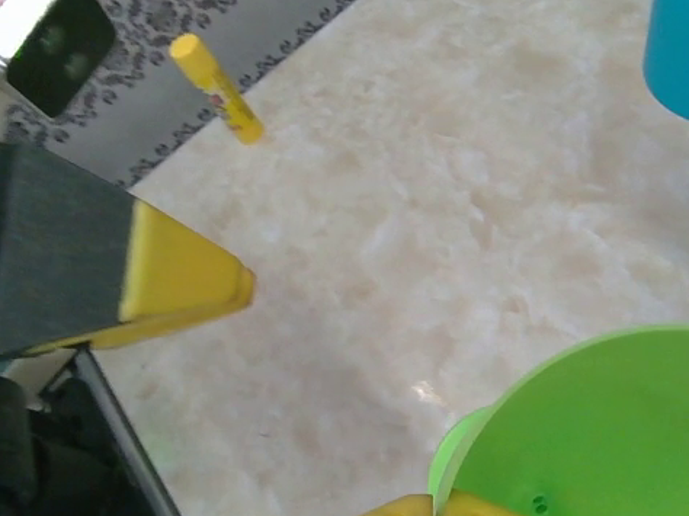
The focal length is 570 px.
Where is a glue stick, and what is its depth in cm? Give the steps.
Pixel: (192, 55)
Edge pixels: (178, 38), (255, 140)
Size in the image = sqrt((255 - 178)^2 + (140 - 38)^2) = 128 px
Real size: about 10.5 cm
Depth = focal length * real size / size in the image = 570 * 10.5 / 128 = 46.8 cm
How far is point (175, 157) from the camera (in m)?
0.552
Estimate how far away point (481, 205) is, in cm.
43.1
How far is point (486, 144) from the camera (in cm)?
45.5
